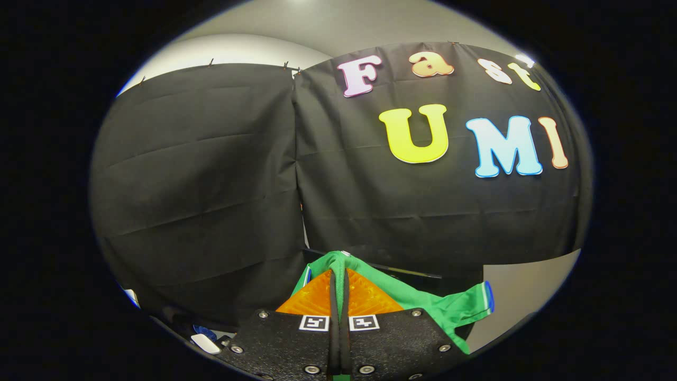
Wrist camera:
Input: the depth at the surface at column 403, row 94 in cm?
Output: 67.7
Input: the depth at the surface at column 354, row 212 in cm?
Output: 86.3
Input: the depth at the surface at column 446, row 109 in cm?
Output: 59.8
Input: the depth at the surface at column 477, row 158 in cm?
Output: 57.7
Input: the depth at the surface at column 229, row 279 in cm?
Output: 64.7
